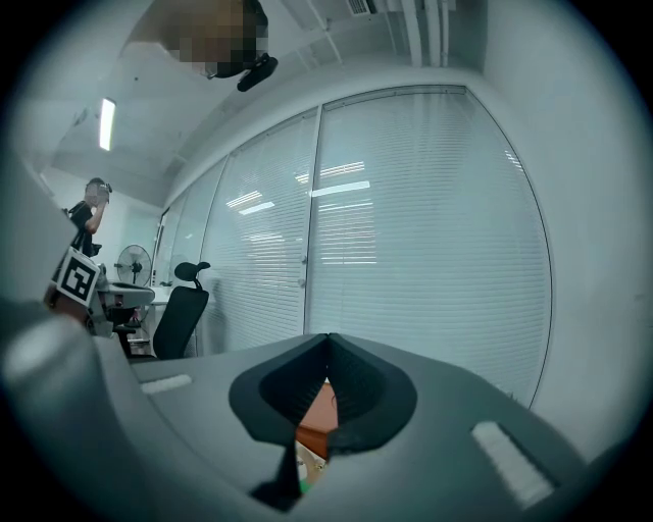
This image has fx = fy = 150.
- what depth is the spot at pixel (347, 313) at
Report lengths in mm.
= 586
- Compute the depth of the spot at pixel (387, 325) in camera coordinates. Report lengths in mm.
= 520
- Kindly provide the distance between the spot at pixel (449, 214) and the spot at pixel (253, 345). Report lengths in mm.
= 1126
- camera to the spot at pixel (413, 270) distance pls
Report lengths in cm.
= 51.1
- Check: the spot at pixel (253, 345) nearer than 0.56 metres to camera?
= No
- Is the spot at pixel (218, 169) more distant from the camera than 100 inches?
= No
